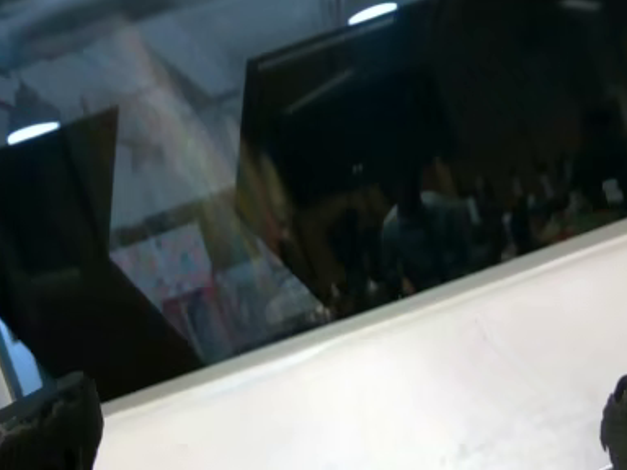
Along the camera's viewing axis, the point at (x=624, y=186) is 0.760 m out.
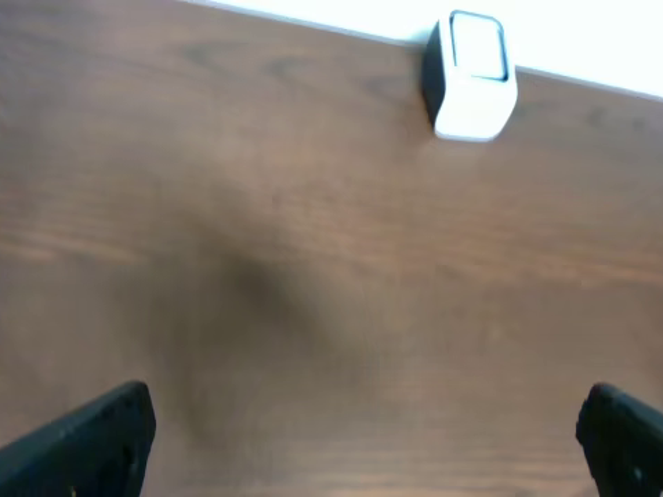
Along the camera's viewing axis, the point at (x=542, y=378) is 0.375 m out.
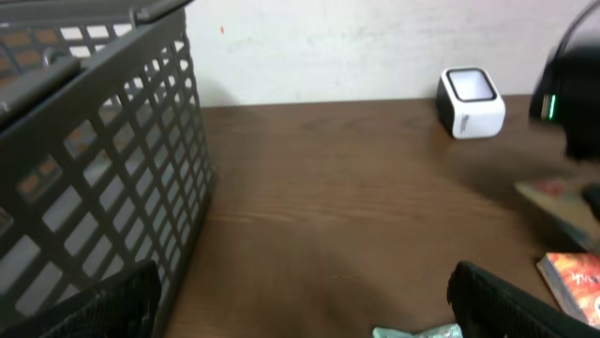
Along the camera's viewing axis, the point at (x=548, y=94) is 0.236 m out.
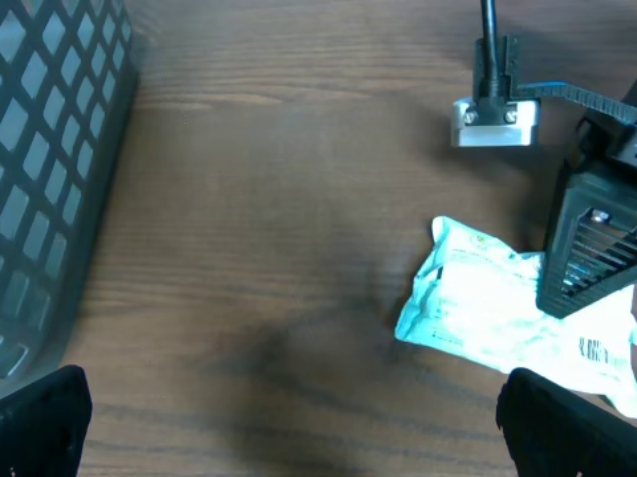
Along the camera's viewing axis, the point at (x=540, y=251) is 0.283 m out.
